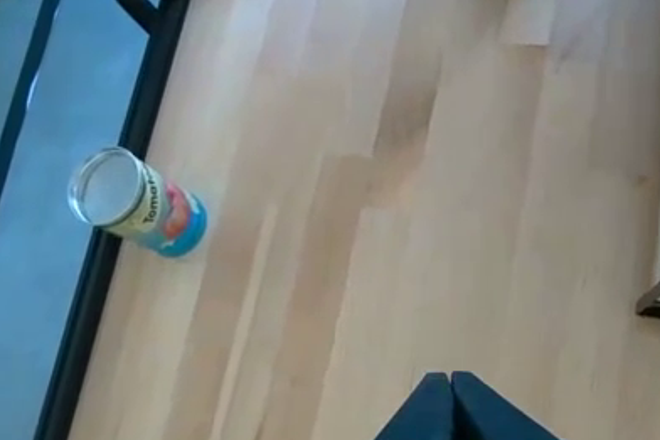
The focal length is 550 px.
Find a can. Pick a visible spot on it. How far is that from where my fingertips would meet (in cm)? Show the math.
Where the fingertips would meet: at (444, 397), depth ≈ 11.0 cm
Can: at (125, 201), depth ≈ 43.9 cm
Ahead = object depth - fingertip depth = 43.9 - 11.0 = 32.9 cm
Right of the fingertips ≈ -22.7 cm
Down from the fingertips ≈ -10.1 cm
Distance = √(ahead² + right² + down²) = √(32.9² + (-22.7)² + (-10.1)²) = 41.2 cm
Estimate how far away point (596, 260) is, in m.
0.441
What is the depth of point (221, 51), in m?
0.566
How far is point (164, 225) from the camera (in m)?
0.479
